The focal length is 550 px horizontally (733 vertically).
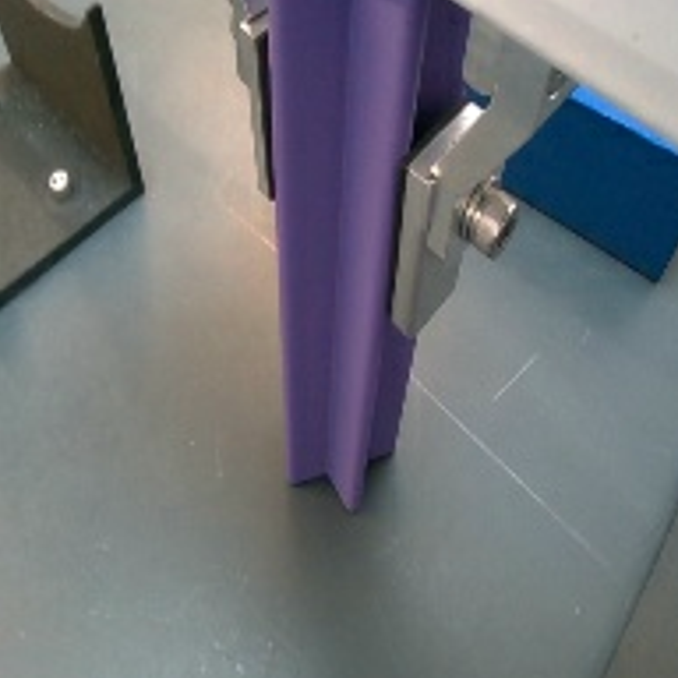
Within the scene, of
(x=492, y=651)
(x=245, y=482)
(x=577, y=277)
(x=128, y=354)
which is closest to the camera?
(x=492, y=651)

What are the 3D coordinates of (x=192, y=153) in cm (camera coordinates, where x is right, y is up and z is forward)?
(-7.8, 7.4, 29.1)

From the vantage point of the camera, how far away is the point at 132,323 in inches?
9.38

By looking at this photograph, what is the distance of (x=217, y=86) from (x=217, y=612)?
22.6 centimetres

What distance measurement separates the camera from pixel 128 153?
0.259 meters

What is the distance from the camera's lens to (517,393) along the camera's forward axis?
0.229 meters

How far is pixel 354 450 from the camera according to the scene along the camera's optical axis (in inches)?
6.94

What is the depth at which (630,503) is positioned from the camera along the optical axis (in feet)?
0.683

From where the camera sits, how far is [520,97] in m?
0.093

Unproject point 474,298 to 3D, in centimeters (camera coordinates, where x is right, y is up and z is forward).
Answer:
(6.1, 1.4, 25.1)

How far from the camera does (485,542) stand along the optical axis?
0.655 ft

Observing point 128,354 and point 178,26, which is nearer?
point 128,354

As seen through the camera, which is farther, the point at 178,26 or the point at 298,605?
the point at 178,26

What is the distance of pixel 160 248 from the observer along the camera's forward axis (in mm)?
259

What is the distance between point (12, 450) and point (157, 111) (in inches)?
6.42

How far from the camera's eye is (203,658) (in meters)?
0.178

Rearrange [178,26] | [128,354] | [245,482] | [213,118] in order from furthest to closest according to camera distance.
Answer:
[178,26]
[213,118]
[128,354]
[245,482]

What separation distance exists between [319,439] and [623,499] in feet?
0.383

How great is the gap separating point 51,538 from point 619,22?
0.204 m

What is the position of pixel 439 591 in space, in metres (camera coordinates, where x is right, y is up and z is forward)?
(0.035, -0.065, 0.191)

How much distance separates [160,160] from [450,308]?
0.161 meters

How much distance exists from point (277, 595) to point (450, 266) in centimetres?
10.7

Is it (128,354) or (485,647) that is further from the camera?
(128,354)
